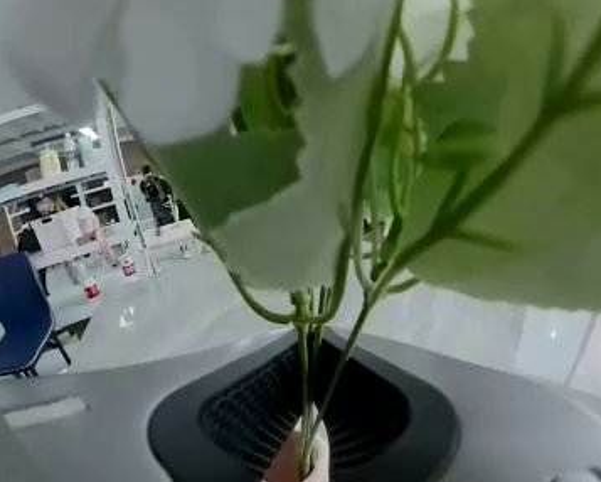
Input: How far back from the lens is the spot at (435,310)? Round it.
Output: 0.33 meters
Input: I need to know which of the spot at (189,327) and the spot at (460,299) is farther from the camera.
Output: The spot at (189,327)
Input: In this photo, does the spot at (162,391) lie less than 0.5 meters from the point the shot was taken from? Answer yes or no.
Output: Yes
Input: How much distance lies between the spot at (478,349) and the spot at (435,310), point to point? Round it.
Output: 0.09 meters
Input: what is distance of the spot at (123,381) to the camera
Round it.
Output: 0.32 meters
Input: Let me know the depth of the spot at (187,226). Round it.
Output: 2.63 meters
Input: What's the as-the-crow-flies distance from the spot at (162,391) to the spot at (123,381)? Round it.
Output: 0.08 meters
